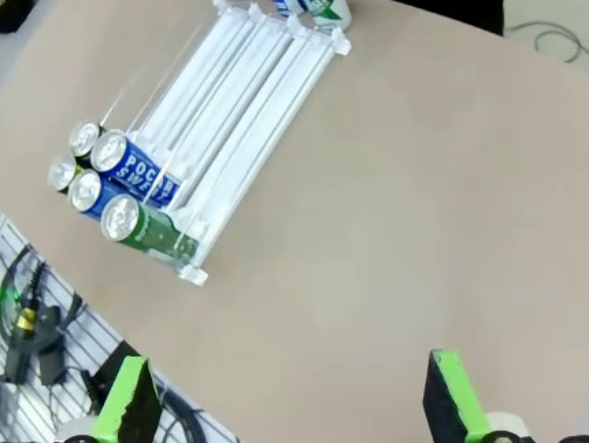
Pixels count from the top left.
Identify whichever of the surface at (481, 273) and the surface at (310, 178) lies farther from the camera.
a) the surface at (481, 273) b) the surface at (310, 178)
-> b
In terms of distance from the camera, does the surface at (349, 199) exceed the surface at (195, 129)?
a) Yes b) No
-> b
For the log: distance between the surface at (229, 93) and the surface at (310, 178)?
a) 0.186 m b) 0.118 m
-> a
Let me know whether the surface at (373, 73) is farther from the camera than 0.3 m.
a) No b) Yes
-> b
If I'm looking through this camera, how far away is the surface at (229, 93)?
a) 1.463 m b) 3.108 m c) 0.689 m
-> c
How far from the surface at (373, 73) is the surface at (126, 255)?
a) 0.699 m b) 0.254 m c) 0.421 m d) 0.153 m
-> c
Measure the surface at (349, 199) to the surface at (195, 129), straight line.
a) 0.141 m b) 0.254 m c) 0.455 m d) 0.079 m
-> b
